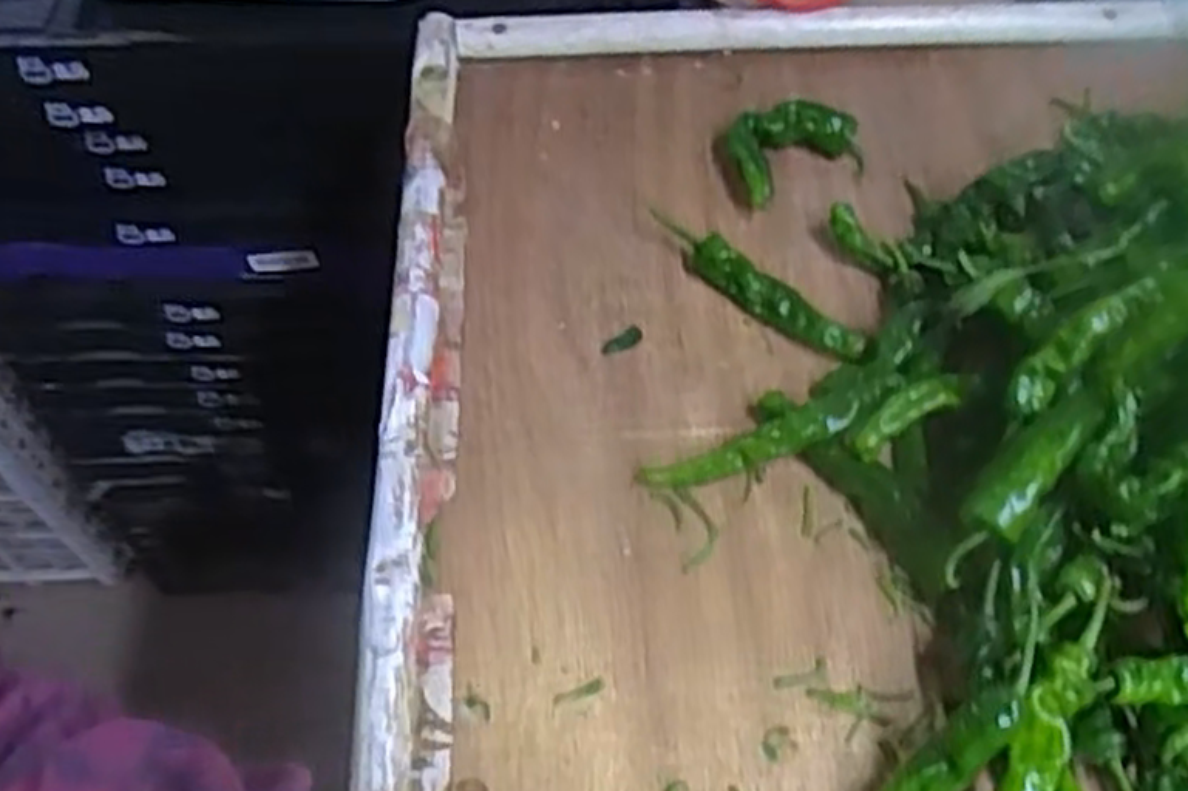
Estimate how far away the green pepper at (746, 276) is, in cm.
67.0
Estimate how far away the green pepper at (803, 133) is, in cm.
72.0
